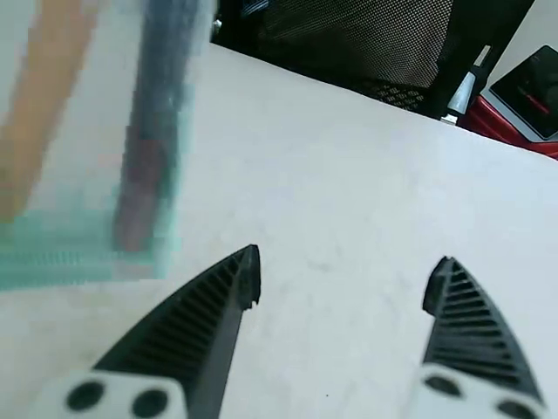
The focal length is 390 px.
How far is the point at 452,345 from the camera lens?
8.9 centimetres

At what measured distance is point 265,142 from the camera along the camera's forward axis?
1.091 feet

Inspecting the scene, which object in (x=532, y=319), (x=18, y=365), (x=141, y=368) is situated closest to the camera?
(x=141, y=368)

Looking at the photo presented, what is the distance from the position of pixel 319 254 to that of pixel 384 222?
6.5cm

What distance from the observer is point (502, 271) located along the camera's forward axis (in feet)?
0.960

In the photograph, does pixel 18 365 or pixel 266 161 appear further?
pixel 266 161

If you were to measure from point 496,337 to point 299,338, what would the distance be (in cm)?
14.8

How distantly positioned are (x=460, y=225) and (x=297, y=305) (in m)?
0.158

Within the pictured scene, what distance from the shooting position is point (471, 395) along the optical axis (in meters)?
0.074

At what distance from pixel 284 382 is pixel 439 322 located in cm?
13.5

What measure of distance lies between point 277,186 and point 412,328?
137 mm

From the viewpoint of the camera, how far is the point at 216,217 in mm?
269

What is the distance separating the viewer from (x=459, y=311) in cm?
9.8

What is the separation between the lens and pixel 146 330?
0.098 m

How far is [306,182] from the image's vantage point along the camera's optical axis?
1.020ft

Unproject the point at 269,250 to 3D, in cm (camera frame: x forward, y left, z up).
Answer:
(26.1, 1.2, -2.7)

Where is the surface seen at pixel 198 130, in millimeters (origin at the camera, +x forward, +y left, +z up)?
(327, 75, 66)

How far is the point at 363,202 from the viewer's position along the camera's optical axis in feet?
1.010

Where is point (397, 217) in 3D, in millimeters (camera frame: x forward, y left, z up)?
(304, -84, -6)

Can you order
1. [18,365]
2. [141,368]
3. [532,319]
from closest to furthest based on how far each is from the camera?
[141,368]
[18,365]
[532,319]

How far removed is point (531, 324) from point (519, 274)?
0.041 meters

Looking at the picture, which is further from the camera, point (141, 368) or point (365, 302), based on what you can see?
point (365, 302)

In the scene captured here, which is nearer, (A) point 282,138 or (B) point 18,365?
(B) point 18,365
